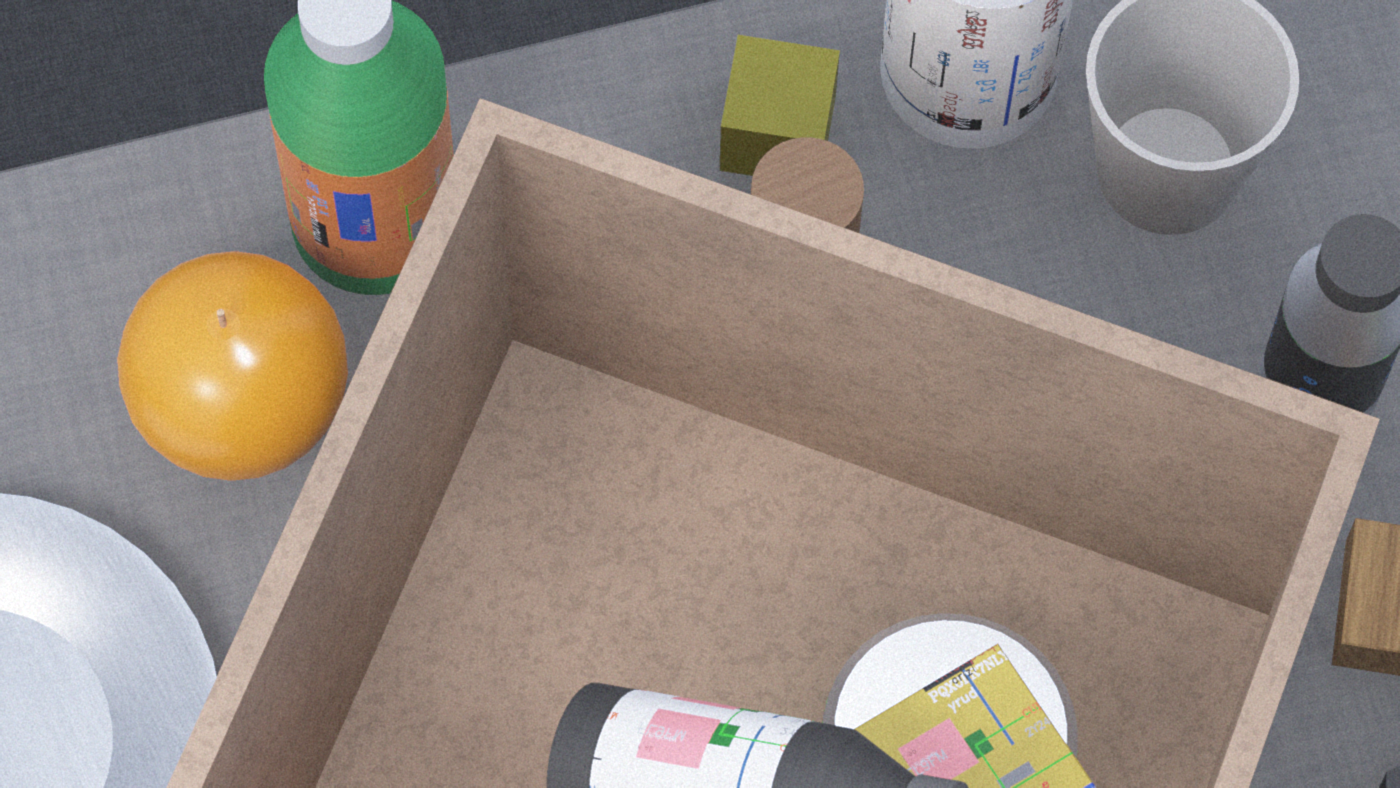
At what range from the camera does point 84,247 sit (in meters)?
1.537

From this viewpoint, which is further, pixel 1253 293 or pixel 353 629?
pixel 1253 293

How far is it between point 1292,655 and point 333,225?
37.7cm

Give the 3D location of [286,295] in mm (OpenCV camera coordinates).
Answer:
(-140, -33, 1459)

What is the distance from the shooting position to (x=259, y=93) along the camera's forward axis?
2.513 m

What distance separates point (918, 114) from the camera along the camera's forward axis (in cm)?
154.5

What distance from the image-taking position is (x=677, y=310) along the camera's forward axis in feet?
4.728

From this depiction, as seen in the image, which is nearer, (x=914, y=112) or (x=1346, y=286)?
(x=1346, y=286)

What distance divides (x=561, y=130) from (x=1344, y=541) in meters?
0.327

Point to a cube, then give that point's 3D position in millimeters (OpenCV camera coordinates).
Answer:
(775,99), at (27, -104, 1521)

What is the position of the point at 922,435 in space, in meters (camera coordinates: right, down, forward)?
(0.075, 0.014, 1.458)

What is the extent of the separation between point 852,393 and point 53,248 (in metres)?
0.299

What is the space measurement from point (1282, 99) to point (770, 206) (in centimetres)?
22.4

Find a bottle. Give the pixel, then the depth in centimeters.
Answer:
(1340,316), 143.3 centimeters

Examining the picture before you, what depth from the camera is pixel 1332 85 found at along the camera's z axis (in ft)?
5.139

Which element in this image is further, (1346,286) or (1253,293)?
(1253,293)

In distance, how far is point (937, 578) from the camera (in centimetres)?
149.0

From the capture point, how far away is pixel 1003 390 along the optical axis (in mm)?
1398

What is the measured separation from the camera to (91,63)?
251.9 centimetres
